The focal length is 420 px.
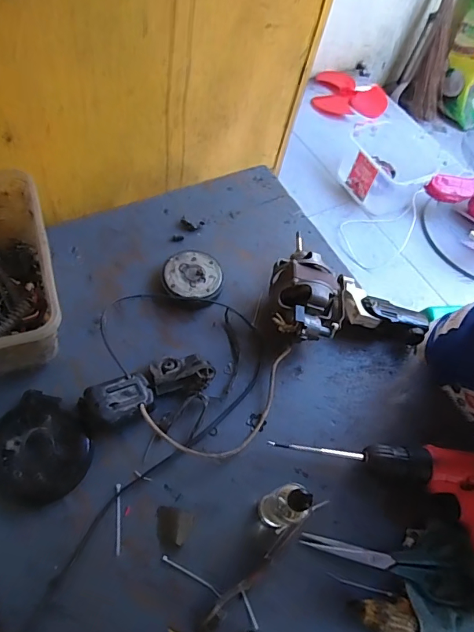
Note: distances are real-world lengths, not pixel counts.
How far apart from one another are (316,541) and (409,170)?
1.686 m

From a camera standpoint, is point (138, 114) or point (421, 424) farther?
point (138, 114)

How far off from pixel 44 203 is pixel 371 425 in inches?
26.45

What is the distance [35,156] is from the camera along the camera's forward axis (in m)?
0.671

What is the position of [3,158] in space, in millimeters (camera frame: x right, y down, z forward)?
(-354, -237, 618)

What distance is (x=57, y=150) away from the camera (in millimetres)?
695

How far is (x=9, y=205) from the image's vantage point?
0.592 meters

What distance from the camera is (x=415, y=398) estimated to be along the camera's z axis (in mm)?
642

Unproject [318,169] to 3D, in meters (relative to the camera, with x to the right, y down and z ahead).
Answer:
(0.328, -0.607, 1.849)

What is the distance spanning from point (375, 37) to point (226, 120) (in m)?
1.813

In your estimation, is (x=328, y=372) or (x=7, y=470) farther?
(x=328, y=372)

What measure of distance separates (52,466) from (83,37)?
0.576 m

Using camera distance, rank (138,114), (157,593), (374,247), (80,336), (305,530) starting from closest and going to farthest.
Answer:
(157,593) → (305,530) → (80,336) → (138,114) → (374,247)

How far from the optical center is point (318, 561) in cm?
49.4

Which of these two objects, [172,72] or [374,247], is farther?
[374,247]

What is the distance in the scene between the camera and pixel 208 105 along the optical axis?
0.840 metres

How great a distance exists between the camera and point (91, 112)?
2.240 feet

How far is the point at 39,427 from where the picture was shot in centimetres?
49.8

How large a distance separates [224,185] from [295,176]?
3.785 ft

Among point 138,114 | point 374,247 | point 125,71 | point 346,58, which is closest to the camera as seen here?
point 125,71

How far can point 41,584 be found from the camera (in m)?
0.432

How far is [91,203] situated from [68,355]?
38.9 centimetres

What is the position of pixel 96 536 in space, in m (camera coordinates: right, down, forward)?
(-0.166, 0.261, 0.467)
